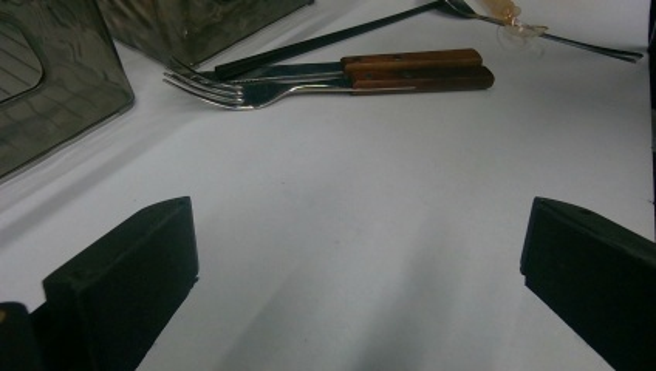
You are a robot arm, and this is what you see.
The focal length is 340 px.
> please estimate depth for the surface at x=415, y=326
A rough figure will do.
13 centimetres
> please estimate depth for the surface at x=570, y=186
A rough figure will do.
18 centimetres
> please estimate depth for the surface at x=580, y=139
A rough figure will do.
21 centimetres
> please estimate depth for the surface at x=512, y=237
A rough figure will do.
16 centimetres
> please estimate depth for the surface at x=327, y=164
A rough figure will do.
17 centimetres
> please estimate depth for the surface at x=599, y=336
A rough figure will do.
6 centimetres
